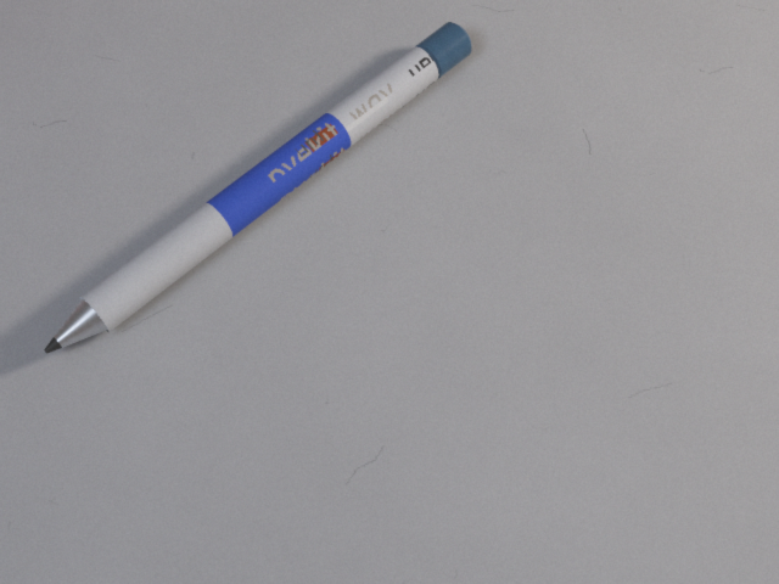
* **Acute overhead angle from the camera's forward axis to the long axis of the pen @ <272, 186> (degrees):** 49°
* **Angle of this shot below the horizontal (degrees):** 60°
